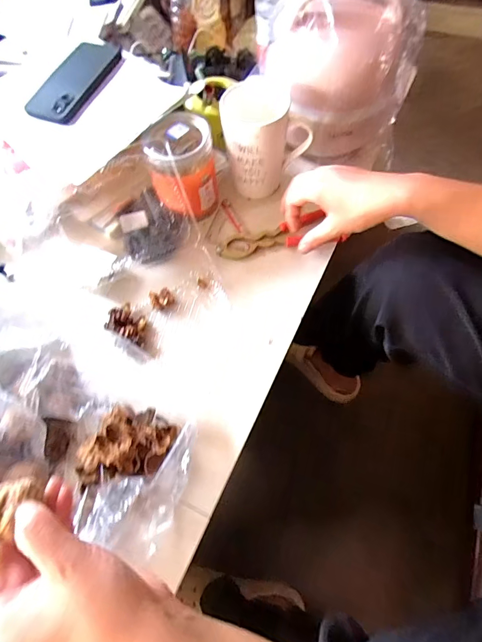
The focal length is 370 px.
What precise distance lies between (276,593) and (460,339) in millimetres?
550

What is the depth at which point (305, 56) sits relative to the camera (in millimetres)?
514

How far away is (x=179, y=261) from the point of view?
478 millimetres

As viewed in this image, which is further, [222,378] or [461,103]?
[461,103]

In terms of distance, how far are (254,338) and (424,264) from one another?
0.204 meters

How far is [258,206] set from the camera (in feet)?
1.749

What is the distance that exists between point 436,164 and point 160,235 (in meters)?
1.149

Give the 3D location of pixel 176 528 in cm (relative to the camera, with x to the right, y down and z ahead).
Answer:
(-6.1, 19.6, 35.1)

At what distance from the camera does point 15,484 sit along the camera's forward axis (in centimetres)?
25.3

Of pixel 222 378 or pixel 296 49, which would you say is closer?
pixel 222 378

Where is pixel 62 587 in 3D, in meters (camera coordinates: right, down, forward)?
(-0.098, 0.147, 0.206)

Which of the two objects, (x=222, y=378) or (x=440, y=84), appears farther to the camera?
(x=440, y=84)

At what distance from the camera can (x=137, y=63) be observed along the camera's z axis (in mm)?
592

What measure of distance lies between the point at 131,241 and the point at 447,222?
36.0 centimetres

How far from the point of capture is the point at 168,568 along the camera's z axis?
0.335m

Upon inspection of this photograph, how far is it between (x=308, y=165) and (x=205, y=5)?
0.295m

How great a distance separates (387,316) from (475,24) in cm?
153.2

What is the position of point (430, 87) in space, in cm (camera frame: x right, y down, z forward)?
(66.1, -81.4, 130.2)

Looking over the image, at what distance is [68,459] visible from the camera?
37.8 cm

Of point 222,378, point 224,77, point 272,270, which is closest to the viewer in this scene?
point 222,378

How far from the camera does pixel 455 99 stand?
1320mm

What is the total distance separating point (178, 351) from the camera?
1.442ft

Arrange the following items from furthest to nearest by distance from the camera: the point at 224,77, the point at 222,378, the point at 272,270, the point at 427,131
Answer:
1. the point at 427,131
2. the point at 224,77
3. the point at 272,270
4. the point at 222,378
